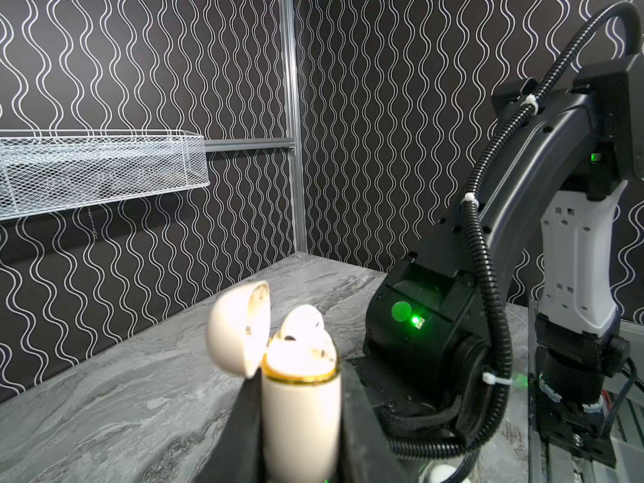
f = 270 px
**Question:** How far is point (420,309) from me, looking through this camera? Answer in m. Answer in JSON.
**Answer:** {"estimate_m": 0.20}

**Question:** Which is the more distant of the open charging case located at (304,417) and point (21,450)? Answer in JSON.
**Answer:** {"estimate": "point (21,450)"}

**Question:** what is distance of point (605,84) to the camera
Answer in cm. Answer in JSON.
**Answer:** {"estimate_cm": 22}

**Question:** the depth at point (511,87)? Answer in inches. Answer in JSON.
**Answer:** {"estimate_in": 10}

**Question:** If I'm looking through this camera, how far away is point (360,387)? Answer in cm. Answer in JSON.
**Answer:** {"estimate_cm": 8}

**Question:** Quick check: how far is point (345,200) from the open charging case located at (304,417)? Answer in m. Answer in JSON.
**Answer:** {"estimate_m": 0.90}

